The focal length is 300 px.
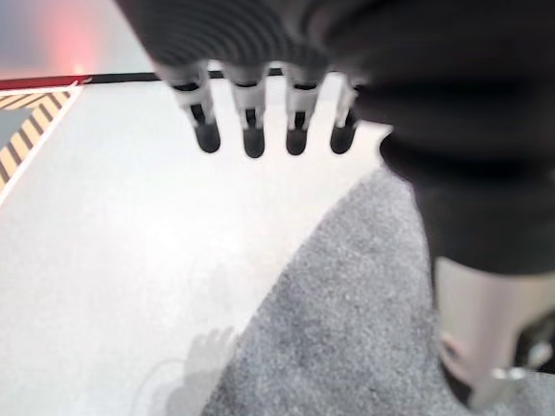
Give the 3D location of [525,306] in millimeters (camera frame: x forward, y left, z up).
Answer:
(100, -84, -33)

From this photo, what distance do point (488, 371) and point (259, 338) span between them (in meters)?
0.472

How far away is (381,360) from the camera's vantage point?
54.1 centimetres

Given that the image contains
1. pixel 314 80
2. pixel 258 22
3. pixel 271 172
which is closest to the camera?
pixel 258 22

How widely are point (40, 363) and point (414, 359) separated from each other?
26.34 inches

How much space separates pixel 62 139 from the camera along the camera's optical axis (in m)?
0.846

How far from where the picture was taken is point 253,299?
1.948 ft

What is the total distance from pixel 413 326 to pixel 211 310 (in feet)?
1.318

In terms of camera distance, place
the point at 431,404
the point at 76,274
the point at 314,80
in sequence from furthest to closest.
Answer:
the point at 76,274, the point at 431,404, the point at 314,80

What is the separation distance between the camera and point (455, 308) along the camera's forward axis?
0.367ft

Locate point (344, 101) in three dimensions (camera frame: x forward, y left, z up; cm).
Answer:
(11.3, -2.5, 3.9)

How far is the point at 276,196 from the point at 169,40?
0.687m

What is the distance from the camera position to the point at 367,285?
0.630m

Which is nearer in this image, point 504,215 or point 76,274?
point 504,215

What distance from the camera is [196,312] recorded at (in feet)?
1.875

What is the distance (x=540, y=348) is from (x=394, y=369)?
48.2 cm

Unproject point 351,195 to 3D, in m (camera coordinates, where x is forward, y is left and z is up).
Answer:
(0.779, -0.190, 0.032)

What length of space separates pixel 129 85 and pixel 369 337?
3.444ft

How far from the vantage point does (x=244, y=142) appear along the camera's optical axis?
0.146 m

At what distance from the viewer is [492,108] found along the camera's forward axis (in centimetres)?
6.4

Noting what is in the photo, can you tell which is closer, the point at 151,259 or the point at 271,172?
the point at 151,259

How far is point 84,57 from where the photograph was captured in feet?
3.097

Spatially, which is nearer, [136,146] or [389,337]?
[389,337]
